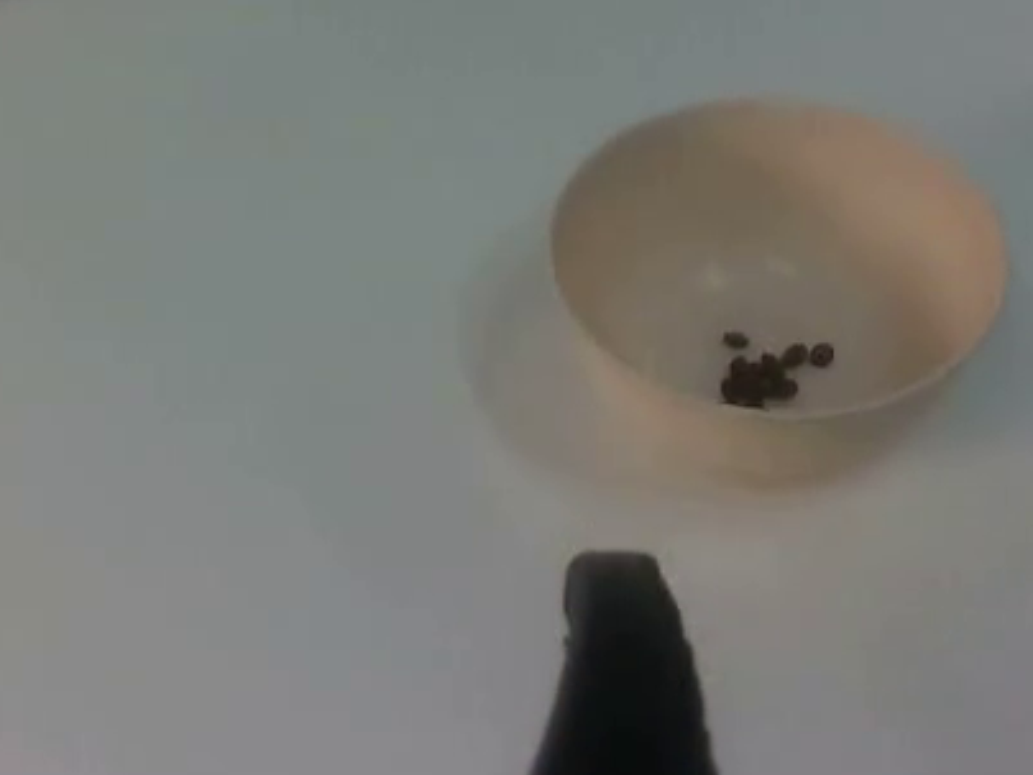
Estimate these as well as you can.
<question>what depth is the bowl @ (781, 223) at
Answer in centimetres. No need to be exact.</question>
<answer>59 cm</answer>
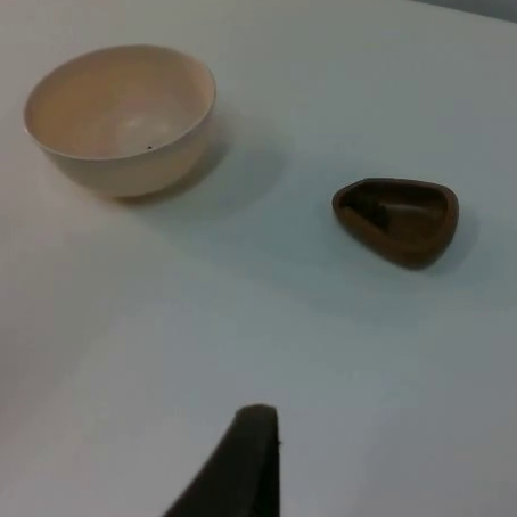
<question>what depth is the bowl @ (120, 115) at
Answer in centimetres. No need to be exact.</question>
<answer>61 cm</answer>
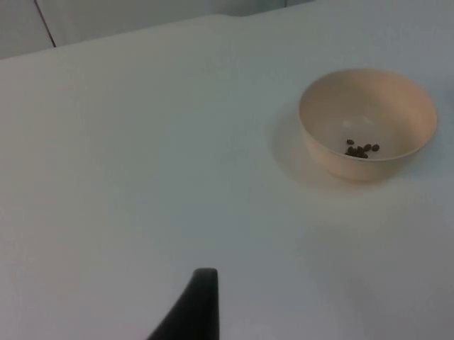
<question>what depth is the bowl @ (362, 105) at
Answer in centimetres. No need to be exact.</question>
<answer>55 cm</answer>
